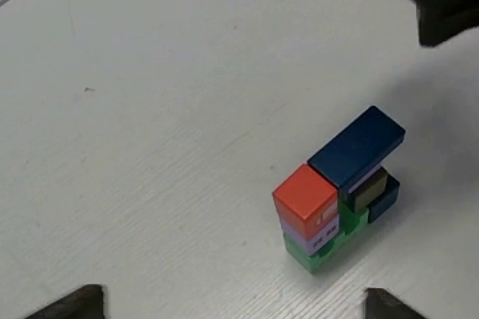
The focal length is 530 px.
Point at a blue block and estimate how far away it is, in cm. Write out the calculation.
Pixel: (369, 140)
Opposite edges: (343, 132), (374, 167)
Apparent span = √((374 - 343)² + (167 - 132)²) = 47 px
Physical span ≈ 3.0 cm
Distance from the camera = focal length × physical span / apparent span = 530 × 3.0 / 47 = 33.8 cm
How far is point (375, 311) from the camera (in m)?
0.135
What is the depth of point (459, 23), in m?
0.301
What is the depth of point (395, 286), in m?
0.384
